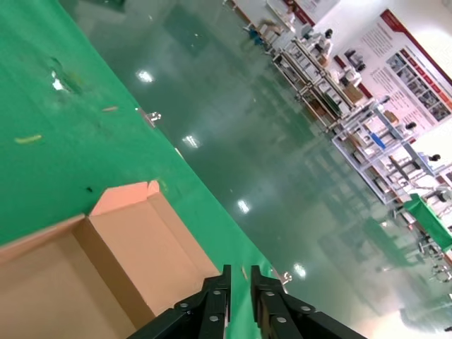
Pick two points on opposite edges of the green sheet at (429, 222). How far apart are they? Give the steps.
Real size ≈ 32.7 cm
Opposite edges: (423, 228), (436, 217)
Size in pixels = √((436 − 423)² + (228 − 217)²) = 17 px
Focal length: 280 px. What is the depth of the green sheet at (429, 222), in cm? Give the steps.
Depth = focal length × real size / size in pixels = 280 × 32.7 / 17 = 538.6 cm
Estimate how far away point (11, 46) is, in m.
0.598
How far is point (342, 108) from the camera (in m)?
5.955
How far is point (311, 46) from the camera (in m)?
5.982
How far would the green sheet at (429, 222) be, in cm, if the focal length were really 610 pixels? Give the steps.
Depth = focal length × real size / size in pixels = 610 × 32.7 / 17 = 1173.4 cm
